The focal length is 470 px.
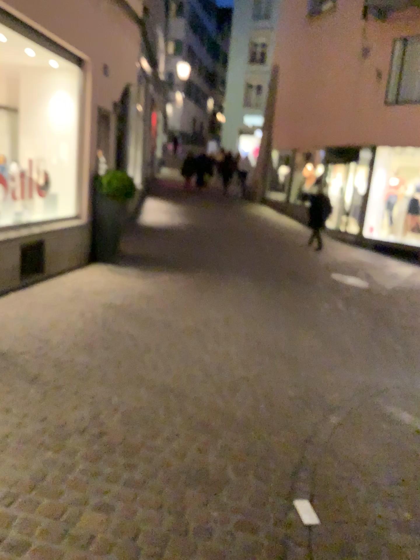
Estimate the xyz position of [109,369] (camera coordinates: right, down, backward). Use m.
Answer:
(-0.73, 0.70, -3.42)

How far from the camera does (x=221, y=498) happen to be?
2150 mm

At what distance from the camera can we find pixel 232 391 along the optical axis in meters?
3.48

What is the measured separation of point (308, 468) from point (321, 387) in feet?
4.95

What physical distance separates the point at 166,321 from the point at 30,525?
3182 mm

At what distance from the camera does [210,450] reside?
8.38ft

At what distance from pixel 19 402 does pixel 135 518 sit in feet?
3.73

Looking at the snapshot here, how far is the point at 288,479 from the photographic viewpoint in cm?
243

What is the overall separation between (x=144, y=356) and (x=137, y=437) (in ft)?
4.34

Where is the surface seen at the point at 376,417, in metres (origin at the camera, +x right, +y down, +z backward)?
(1.25, 1.08, -3.53)

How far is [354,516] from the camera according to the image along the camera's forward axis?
217 cm

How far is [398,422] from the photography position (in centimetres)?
350

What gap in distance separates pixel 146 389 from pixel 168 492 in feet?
3.74

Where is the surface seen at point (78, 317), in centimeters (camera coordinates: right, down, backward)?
(-124, 41, -448)

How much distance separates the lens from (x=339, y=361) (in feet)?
16.1

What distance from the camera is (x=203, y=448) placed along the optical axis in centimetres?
256

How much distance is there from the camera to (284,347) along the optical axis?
4.89 meters
